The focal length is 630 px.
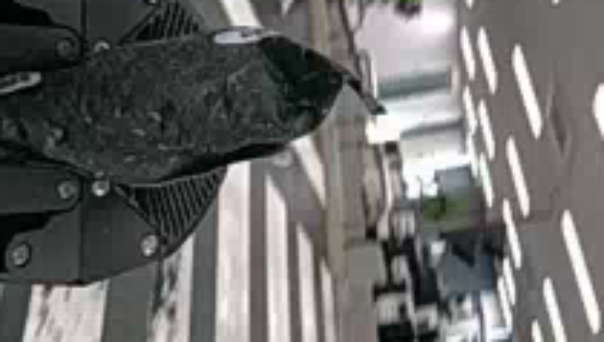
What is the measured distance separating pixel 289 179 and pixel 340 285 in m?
1.945

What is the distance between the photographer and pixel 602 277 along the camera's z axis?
5.630 m

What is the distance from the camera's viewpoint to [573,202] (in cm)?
616.7

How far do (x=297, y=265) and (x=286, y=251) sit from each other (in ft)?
1.091

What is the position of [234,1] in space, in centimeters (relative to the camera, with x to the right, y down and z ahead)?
(-49.1, -127.4, 474.7)

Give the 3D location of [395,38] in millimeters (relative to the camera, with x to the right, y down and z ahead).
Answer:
(1475, -2090, 9660)

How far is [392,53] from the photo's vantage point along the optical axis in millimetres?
9755

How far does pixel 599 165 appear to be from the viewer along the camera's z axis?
5027 mm

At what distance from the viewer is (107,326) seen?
94.57 inches

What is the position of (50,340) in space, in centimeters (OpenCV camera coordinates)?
(-73.2, 50.0, 208.5)

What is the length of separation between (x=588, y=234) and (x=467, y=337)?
612.3 centimetres

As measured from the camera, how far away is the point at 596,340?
6260 millimetres

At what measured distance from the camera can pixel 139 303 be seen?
266.0 centimetres

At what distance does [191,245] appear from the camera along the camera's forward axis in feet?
10.702

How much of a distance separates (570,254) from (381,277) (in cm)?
219.4

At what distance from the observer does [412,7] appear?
9.406m
